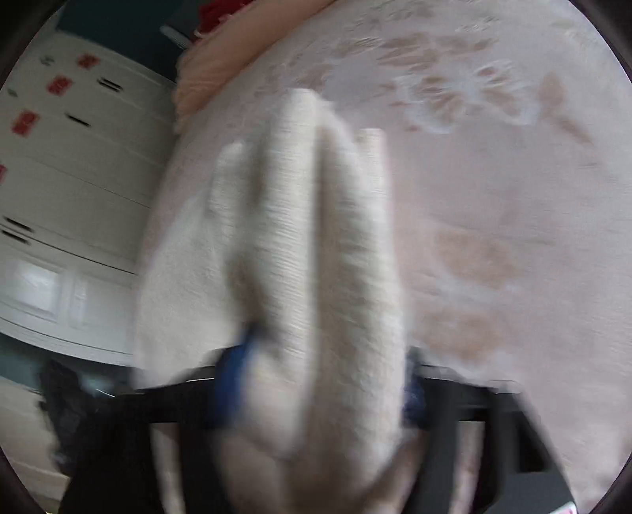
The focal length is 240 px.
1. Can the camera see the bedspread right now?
Yes.
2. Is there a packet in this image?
No.
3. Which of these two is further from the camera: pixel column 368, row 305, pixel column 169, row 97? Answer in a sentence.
Pixel column 169, row 97 is further away.
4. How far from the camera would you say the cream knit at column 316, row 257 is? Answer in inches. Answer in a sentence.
It's roughly 4.0 inches from the lens.
